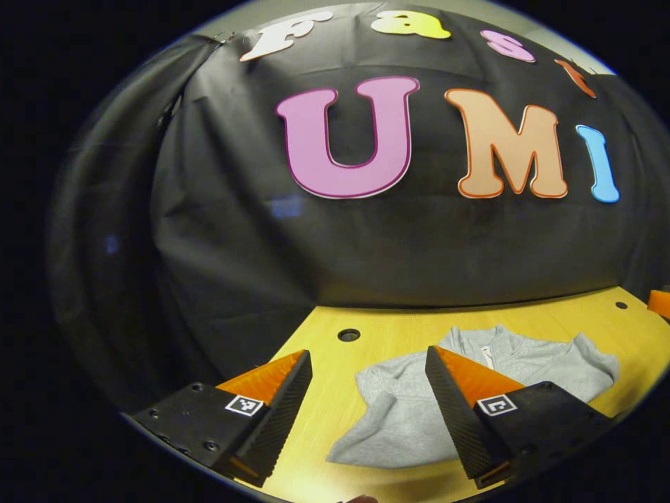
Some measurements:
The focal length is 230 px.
How far is the wooden table near [553, 314] away from the grey garment near [406, 412]? -> It's about 513 millimetres.
How far is point [381, 362] away from point [241, 273]? -> It's about 412 millimetres.
How far is point [509, 397] away from point [410, 188]? -> It's about 426 millimetres.
How far is point [206, 184] away from point [294, 188]? -> It's about 240 millimetres.
Is it more than 400 millimetres from the camera to the grey garment near [406, 412]? Yes or no? -> No
